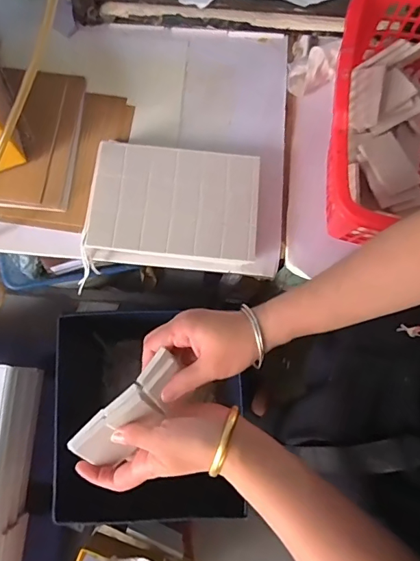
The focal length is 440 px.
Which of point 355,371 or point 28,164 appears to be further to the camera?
point 28,164

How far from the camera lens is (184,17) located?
2.317 feet

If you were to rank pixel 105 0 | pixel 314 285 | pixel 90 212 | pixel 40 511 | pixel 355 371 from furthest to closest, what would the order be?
pixel 40 511 → pixel 105 0 → pixel 90 212 → pixel 355 371 → pixel 314 285

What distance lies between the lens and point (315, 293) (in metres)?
0.402

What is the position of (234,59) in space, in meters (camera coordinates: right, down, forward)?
(0.040, -0.376, 0.746)

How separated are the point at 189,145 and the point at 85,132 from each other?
0.167 meters

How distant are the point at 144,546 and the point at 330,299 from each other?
0.771m

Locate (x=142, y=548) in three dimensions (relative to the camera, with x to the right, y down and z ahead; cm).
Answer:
(-14.0, 54.4, 88.4)

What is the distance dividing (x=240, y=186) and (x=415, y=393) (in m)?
0.366

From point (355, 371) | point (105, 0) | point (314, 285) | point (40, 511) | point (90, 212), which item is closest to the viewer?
point (314, 285)

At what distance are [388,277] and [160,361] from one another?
0.214 metres

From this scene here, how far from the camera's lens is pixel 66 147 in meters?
0.675

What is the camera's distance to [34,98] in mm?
670

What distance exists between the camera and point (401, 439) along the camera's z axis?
15.04 inches

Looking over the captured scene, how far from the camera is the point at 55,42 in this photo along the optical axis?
0.714 metres

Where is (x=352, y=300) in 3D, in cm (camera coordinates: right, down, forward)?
(12.5, 1.7, 39.9)

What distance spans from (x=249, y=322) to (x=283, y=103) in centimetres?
47.0

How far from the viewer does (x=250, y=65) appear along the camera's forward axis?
74.2 centimetres

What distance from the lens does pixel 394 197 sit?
64.0 centimetres

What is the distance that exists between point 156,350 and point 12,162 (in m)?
0.418

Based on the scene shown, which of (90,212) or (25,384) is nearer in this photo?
(90,212)

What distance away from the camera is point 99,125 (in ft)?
2.278
